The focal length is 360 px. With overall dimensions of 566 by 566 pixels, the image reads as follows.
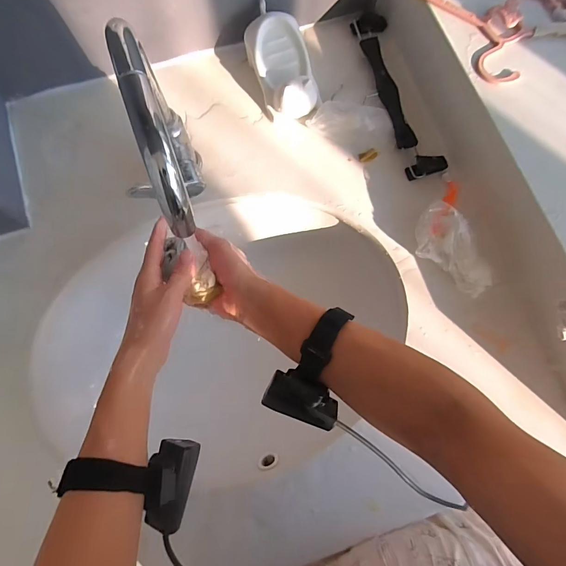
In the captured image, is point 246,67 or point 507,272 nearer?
point 507,272

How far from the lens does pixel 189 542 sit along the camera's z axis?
0.411 m

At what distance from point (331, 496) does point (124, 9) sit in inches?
26.19

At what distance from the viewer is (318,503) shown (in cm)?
41.9

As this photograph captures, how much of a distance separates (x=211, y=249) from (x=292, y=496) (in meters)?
0.302

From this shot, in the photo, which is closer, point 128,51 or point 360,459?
point 128,51

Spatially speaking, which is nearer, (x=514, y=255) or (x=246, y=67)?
(x=514, y=255)

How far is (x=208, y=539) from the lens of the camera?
15.96 inches

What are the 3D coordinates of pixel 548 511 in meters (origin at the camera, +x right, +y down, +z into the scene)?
(0.140, 0.120, 0.190)

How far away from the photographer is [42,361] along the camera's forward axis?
465mm

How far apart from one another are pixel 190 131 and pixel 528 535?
55.8cm

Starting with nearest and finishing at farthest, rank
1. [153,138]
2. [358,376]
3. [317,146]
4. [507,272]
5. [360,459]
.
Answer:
[153,138], [358,376], [360,459], [507,272], [317,146]

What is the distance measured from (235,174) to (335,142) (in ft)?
0.503

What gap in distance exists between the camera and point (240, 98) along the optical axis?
1.778ft

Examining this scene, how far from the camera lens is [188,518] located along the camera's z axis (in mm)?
427

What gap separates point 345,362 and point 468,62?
1.345ft

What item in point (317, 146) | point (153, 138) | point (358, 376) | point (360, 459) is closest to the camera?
point (153, 138)

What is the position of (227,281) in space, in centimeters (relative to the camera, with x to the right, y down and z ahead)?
(-5.8, -0.1, 37.5)

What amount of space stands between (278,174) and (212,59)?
21.7 centimetres

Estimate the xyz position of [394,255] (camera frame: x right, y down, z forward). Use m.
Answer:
(0.151, -0.037, 0.484)

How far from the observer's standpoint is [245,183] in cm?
52.2

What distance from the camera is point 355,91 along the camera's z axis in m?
0.531

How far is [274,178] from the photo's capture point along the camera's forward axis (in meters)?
0.526
